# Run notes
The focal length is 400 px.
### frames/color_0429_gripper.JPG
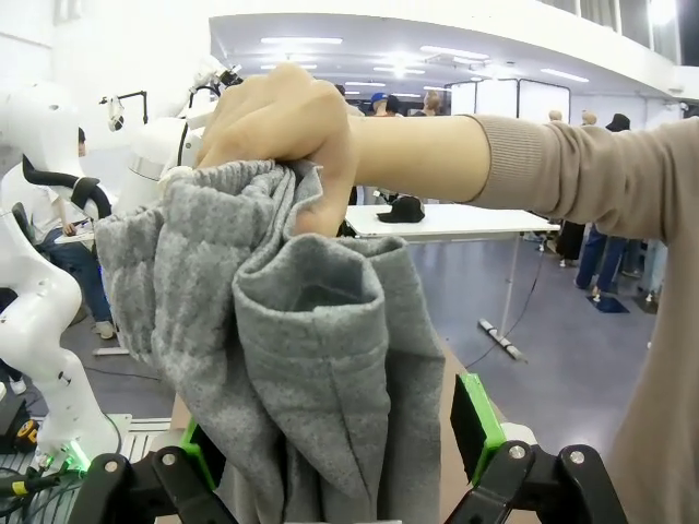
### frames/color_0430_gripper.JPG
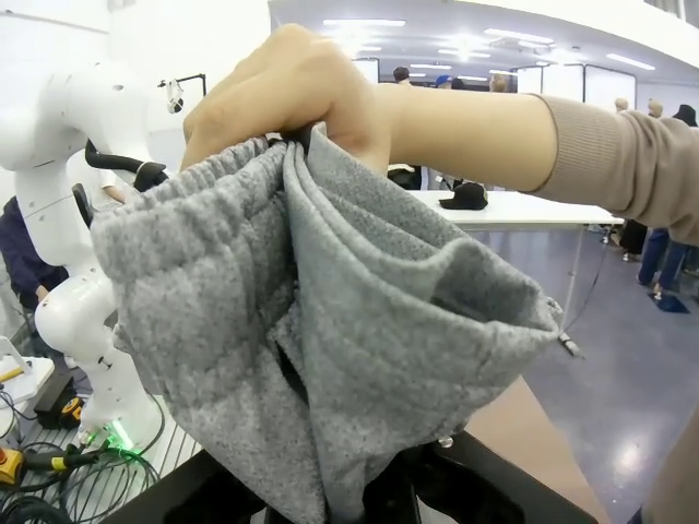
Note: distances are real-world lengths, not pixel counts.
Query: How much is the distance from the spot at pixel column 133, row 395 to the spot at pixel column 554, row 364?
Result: around 210 centimetres
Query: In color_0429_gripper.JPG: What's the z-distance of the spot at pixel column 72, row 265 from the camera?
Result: around 211 centimetres
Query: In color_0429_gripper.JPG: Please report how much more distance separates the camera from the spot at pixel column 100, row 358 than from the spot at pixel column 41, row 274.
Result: around 163 centimetres
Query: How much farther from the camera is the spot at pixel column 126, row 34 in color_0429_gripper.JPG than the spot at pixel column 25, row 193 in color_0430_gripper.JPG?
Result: 240 centimetres
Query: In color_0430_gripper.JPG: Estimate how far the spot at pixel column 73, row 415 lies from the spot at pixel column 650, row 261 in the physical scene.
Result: around 373 centimetres
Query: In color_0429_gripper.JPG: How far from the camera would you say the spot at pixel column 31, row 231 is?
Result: around 207 centimetres
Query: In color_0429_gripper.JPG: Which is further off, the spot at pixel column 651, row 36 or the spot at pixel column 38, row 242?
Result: the spot at pixel column 651, row 36
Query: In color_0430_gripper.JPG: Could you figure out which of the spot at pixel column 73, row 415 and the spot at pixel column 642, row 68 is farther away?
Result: the spot at pixel column 642, row 68
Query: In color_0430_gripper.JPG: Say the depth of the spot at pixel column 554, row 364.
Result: around 203 centimetres
